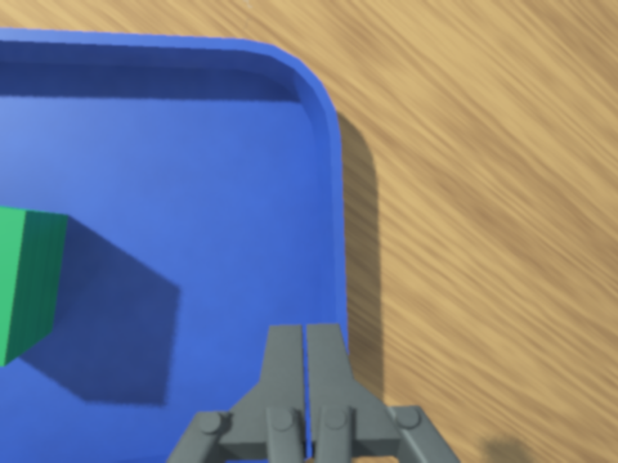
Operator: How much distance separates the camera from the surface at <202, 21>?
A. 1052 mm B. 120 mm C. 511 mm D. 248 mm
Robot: D.
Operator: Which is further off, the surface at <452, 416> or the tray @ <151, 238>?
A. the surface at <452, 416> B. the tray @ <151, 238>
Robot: A.
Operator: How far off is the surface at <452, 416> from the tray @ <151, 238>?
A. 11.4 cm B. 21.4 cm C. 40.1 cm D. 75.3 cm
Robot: B.
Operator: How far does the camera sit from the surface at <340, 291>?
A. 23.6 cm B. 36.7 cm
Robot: A.
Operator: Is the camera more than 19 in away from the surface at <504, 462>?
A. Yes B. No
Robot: B.
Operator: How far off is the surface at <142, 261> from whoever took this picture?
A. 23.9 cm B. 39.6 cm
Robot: A.
